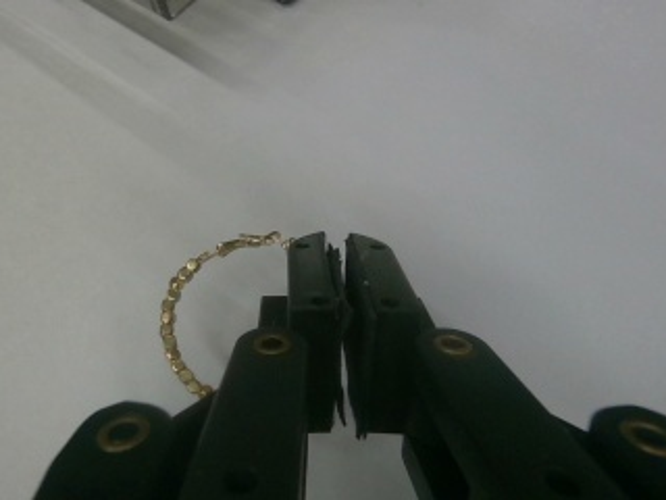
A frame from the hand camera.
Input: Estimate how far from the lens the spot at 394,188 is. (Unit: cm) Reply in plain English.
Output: Maybe 16.9 cm.
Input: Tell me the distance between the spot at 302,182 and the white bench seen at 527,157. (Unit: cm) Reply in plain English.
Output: That's roughly 8.8 cm.
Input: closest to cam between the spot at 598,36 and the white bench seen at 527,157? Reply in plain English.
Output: The white bench seen at 527,157 is closer.
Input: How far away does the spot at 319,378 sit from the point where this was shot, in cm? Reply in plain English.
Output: Around 7.7 cm.
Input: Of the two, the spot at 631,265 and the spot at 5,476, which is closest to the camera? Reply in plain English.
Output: The spot at 5,476, it seems.
